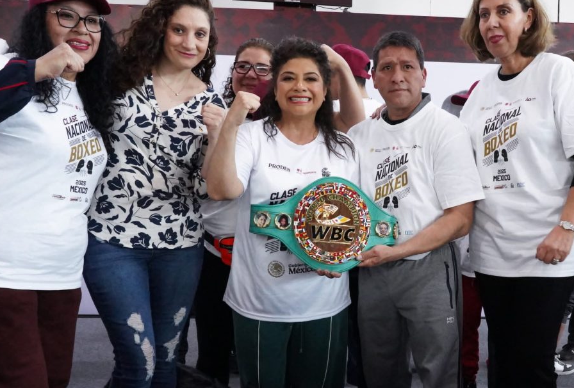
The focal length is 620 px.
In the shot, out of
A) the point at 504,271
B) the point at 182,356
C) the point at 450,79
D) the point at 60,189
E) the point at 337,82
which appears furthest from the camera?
the point at 450,79

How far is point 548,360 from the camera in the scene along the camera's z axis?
2.08 m

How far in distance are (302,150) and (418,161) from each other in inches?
16.0

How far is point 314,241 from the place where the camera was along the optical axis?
2.05 meters

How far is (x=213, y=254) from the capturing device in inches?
101

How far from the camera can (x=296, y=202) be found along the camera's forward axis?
2.03 m

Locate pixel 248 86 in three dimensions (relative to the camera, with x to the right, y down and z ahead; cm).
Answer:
(-17, -48, 276)

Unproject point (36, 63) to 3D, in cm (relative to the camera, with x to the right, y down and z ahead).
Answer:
(-66, -35, 162)

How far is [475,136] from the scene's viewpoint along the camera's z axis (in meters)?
2.21

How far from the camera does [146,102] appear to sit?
2.03 metres

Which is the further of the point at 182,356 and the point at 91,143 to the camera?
the point at 182,356

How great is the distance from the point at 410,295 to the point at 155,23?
4.19 ft

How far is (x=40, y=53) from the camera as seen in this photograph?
1.81 metres

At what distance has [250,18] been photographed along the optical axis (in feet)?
16.5

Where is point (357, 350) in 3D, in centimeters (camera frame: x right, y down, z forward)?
(36, 80, 318)

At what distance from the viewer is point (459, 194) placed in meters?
2.09

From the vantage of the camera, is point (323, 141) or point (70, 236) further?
point (323, 141)

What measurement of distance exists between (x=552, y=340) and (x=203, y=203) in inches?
54.1

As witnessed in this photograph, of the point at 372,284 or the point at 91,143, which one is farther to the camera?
the point at 372,284

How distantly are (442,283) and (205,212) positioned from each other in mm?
967

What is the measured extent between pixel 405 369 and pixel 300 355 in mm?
440

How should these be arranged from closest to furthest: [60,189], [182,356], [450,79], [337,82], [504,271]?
[60,189] < [504,271] < [337,82] < [182,356] < [450,79]

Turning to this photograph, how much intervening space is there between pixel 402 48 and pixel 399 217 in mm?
611
